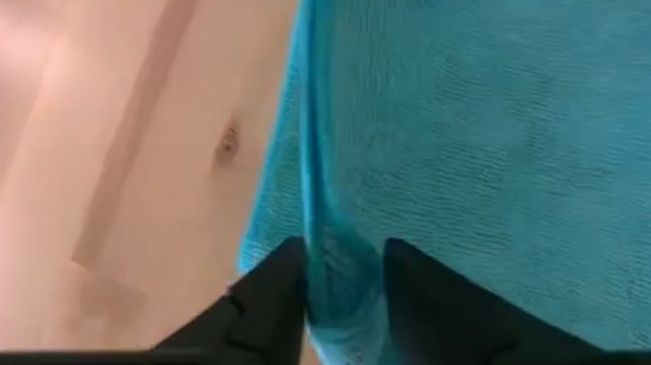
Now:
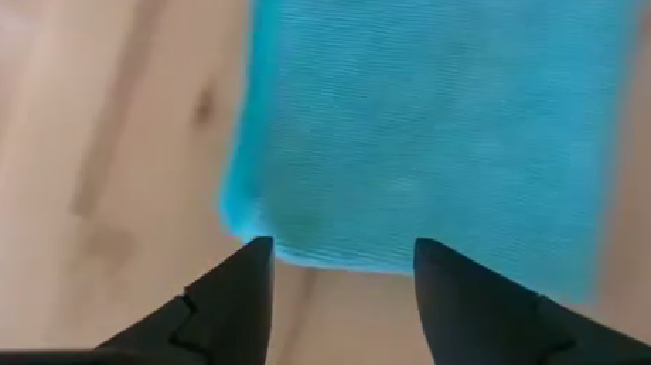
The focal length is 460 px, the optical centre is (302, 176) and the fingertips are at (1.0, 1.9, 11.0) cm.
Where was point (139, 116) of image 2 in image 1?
[153, 154]
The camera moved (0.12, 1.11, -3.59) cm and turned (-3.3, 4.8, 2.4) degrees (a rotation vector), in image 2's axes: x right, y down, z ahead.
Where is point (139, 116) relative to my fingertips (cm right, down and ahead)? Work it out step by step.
In image 1: (153, 154)
Lens distortion: small
Without the rotation = (153, 154) rotated by (3.3, -4.8, -2.4) degrees = (107, 134)
Disparity in x = 107 − 139 = -32 px
Pixels from centre = 107 − 302 = -195 px
Depth = (focal length × move right − pixels from centre × move ahead) / disparity = (460 × 0.12 − (-195) × (-3.59)) / (-32) = (55.2 − 700.05) / (-32) = -644.85 / (-32) = 20.2 cm
Right of the camera = (x − centre x) × depth / focal length = (139 − 302) × 20.2 / 460 = -7.2 cm
Down from the camera = (y − centre y) × depth / focal length = (116 − 176) × 20.2 / 460 = -2.6 cm
From the fingertips = (right, down, depth) − fingertips = (-7.2, -2.6, 20.2) − (1.0, 1.9, 11.0) = (-8.2, -4.5, 9.2) cm
Between the fingers? no
